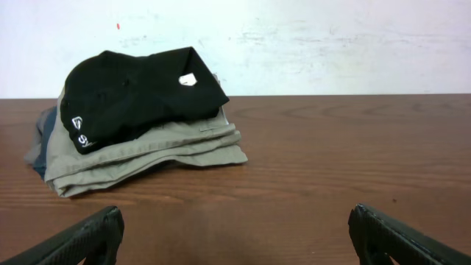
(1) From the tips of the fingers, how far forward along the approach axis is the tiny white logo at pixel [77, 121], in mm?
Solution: 215 mm
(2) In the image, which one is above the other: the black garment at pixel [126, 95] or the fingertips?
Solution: the black garment at pixel [126, 95]
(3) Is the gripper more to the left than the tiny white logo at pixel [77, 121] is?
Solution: nope
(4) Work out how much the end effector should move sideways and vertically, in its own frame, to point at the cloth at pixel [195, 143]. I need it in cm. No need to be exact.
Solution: 6 cm left, 10 cm down
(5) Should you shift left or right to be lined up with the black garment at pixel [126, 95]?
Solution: left
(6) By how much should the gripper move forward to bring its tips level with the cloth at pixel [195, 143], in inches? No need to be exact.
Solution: 10 in
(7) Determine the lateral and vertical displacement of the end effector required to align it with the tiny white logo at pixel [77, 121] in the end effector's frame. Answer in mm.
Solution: 209 mm left, 51 mm down
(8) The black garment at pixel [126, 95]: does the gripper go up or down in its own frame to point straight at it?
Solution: down
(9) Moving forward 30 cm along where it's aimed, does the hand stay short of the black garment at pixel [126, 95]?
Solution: nope
